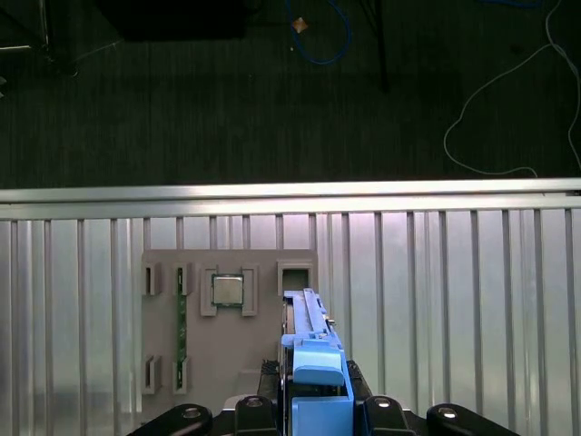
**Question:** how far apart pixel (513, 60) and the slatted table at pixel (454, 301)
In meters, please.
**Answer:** 1.249 meters

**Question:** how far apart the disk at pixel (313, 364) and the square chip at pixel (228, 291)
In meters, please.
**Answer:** 0.298 meters

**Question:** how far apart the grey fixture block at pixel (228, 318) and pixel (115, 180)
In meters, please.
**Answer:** 1.004 meters

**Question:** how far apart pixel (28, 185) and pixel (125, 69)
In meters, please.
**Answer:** 0.523 meters

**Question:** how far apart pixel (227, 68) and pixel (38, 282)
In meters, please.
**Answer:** 1.027 meters

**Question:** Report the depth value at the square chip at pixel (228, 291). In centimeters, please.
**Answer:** 40.7 centimeters

